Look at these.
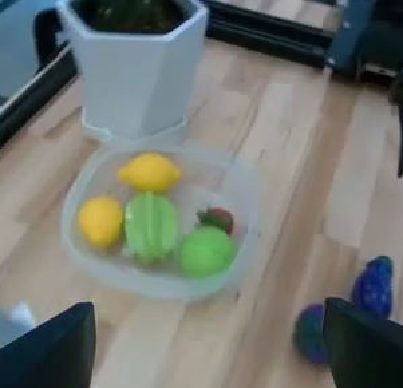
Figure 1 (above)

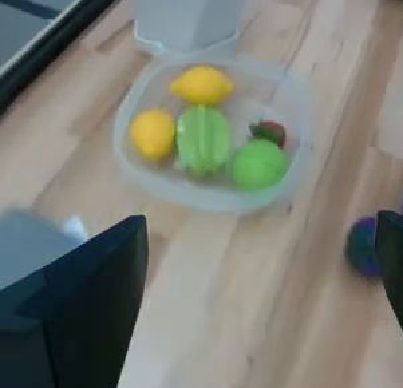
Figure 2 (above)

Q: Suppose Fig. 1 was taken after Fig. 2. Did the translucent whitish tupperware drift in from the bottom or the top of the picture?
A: The top
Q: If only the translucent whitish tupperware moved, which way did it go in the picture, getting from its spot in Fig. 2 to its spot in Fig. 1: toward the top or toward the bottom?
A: Toward the bottom
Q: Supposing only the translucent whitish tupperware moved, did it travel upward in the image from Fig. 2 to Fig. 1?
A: No
